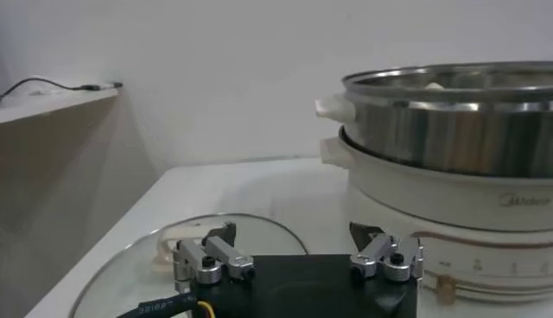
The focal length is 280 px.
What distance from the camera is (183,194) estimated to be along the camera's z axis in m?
0.59

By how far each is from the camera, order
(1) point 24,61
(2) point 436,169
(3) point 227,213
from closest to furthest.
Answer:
(2) point 436,169
(3) point 227,213
(1) point 24,61

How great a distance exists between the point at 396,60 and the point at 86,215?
918 mm

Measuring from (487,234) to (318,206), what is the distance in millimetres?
274

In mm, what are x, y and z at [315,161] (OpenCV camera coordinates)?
(90, -1, 702)

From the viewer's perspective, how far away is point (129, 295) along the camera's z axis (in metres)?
0.34

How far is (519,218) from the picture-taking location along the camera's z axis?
0.25 meters

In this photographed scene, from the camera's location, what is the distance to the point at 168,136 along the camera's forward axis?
71.9 centimetres

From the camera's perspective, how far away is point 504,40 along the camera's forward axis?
2.017ft

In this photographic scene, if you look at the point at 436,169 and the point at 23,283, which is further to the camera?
the point at 23,283

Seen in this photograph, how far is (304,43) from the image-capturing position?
2.067ft

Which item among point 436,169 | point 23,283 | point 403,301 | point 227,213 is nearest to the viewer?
point 403,301

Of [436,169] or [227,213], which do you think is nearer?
[436,169]

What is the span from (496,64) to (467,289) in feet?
1.09

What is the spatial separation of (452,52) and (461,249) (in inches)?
20.80

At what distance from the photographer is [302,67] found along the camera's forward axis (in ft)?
2.13

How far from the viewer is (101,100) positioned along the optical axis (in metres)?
0.69

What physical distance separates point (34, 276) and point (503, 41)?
1.45 m

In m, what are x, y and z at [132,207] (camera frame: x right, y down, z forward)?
(-0.285, 0.089, 0.548)

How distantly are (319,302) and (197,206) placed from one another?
1.435 feet

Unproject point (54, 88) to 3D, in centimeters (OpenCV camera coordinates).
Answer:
(-51.0, -16.5, 63.5)

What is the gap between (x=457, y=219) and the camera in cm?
26.6

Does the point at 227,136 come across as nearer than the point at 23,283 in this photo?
Yes
